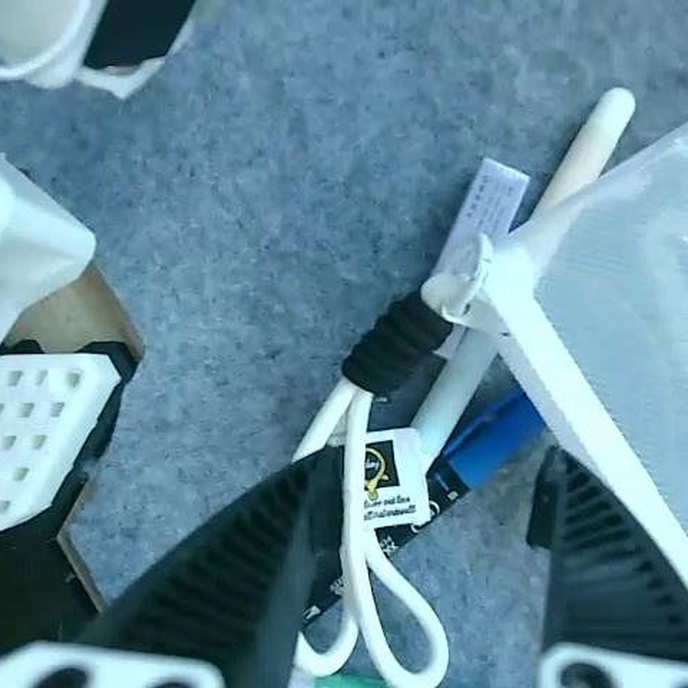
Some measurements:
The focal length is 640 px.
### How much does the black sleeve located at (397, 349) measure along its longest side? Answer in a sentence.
The longest visible dimension of the black sleeve located at (397, 349) is 3.0 cm.

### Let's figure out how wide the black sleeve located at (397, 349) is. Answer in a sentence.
The true width of the black sleeve located at (397, 349) is 1.7 cm.

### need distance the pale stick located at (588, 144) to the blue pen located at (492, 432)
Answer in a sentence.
Between the pale stick located at (588, 144) and the blue pen located at (492, 432), the distance is 9.4 cm.

